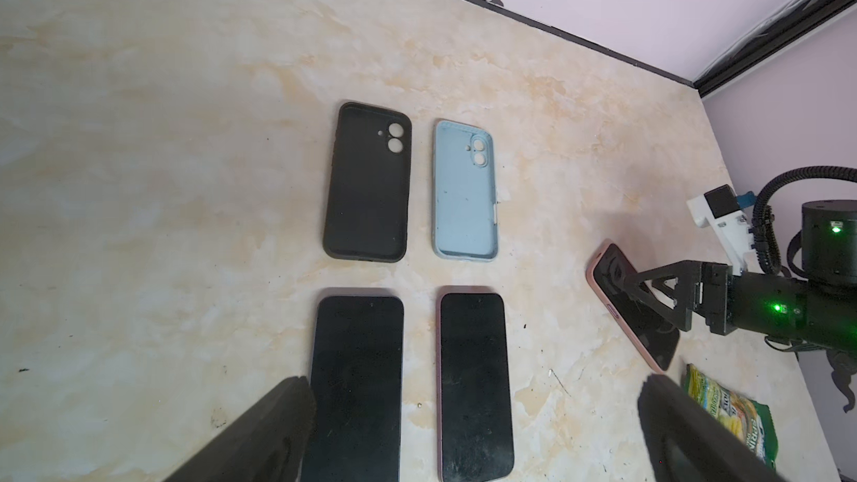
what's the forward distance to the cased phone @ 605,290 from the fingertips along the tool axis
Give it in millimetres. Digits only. 270
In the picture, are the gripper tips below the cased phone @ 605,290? yes
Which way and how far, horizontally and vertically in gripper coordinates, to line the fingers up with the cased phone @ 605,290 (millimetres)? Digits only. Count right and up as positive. 166, -196
